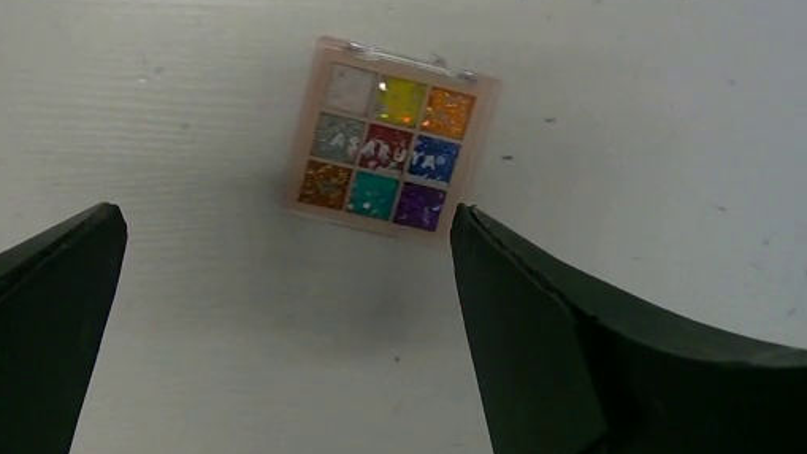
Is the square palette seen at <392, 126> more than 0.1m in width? No.
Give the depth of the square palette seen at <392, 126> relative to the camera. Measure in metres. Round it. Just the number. 0.24
